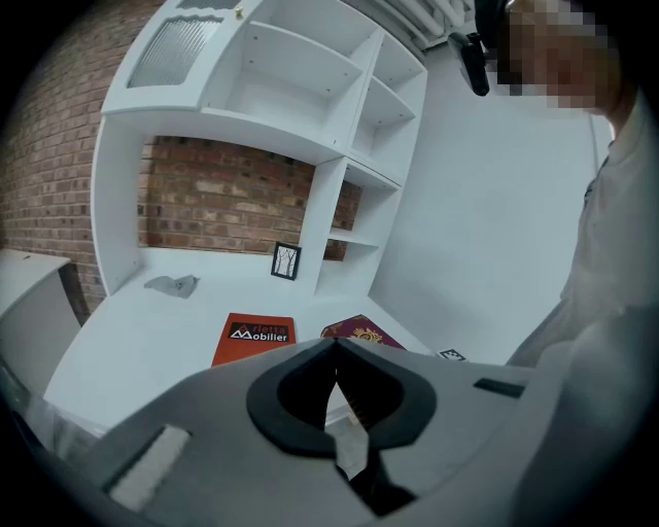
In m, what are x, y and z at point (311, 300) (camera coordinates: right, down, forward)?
(-0.076, 0.140, 0.569)

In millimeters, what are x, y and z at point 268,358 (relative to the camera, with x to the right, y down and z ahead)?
(-35, 53, 75)

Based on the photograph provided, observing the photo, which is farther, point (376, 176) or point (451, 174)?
point (451, 174)

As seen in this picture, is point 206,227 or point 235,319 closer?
point 235,319

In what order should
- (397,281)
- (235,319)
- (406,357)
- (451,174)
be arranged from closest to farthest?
(406,357)
(235,319)
(451,174)
(397,281)

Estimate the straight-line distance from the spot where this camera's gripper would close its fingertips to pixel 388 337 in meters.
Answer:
0.367

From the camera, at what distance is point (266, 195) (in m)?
0.613

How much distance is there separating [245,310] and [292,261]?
291 millimetres

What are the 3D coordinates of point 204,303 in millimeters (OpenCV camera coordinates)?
(-384, 122, 384)

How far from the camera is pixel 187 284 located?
16.02 inches

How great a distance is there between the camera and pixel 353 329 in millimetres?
404

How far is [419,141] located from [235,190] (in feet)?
3.502

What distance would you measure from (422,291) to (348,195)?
65.5cm

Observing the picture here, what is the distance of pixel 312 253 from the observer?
56.1cm

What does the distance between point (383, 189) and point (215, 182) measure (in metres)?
0.707

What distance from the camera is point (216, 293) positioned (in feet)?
1.440

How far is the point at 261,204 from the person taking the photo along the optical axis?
618 mm

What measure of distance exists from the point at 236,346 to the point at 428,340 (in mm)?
867

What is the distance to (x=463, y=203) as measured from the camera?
0.572 metres

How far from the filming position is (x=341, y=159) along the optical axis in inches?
17.04

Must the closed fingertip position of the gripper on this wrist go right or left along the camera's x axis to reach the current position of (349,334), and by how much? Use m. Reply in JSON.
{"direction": "right", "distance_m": 0.038}

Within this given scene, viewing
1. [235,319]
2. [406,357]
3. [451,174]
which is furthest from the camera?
[451,174]

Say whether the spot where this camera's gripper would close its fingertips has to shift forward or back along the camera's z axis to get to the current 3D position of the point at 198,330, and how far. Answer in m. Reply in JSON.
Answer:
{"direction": "forward", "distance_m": 0.185}

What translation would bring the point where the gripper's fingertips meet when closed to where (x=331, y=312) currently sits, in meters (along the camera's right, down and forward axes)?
(-0.011, 0.120, 0.417)

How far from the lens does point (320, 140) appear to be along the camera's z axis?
37.6 centimetres
